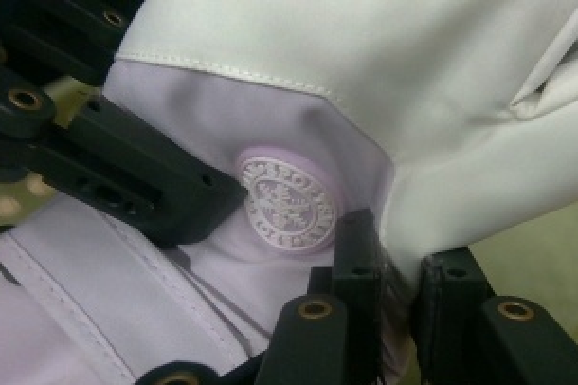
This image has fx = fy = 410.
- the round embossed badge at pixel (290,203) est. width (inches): 0.8
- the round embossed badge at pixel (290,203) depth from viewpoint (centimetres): 8.8
